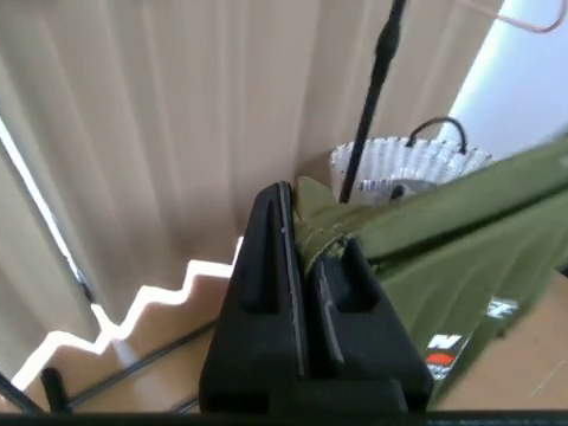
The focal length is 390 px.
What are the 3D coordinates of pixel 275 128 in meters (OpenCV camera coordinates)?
(-0.024, -0.197, 0.893)

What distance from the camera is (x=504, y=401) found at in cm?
102.9

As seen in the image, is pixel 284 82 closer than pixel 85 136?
No

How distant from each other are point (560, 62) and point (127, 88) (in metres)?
1.23

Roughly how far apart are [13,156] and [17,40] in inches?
7.66

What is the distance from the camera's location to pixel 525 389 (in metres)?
1.05

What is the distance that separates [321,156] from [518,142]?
78.4cm

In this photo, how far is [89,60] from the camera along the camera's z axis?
1.872 ft

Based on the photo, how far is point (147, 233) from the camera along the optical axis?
906 millimetres

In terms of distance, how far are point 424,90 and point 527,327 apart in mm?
763

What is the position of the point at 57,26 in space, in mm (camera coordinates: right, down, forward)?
(-314, -258, 511)

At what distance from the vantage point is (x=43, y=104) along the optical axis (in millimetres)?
568

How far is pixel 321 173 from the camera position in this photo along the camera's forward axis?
3.641 feet

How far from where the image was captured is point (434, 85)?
3.646 feet

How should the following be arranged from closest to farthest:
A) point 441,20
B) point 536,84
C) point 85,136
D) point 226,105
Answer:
point 85,136 → point 226,105 → point 441,20 → point 536,84

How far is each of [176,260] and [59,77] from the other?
58.4 centimetres

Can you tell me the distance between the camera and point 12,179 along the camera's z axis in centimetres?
62.5

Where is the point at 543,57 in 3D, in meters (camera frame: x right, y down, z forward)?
(0.786, -0.473, 1.212)

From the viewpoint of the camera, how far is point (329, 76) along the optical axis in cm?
87.2

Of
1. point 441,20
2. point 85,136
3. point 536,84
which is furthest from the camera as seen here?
point 536,84

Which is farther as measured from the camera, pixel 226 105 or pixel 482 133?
pixel 482 133

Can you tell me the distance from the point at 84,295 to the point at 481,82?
4.542 ft
